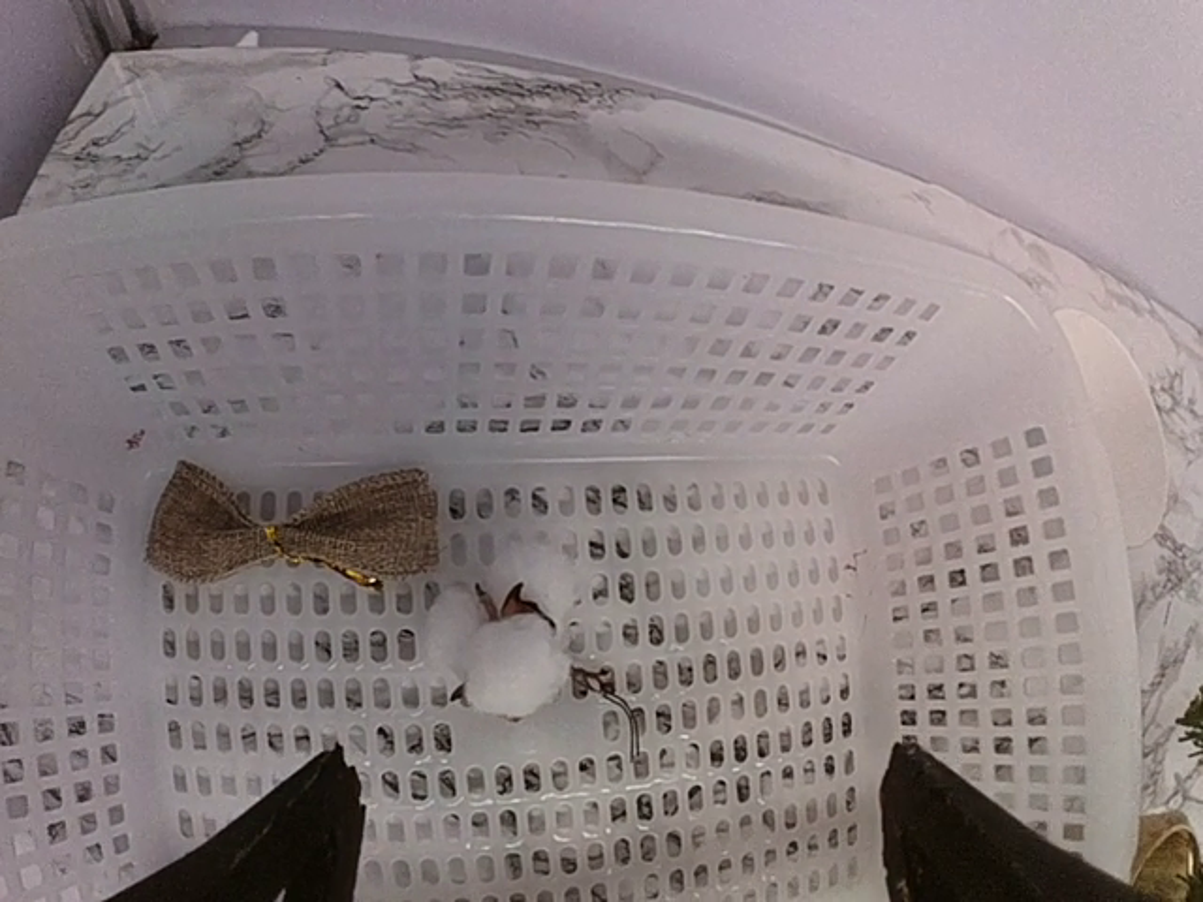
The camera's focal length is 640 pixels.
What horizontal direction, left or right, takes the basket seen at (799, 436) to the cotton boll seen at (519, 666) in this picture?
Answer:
left
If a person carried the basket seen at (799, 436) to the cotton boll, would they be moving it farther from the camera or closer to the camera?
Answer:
closer
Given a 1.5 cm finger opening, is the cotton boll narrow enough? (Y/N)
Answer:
N
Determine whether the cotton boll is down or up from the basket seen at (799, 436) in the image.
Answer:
down
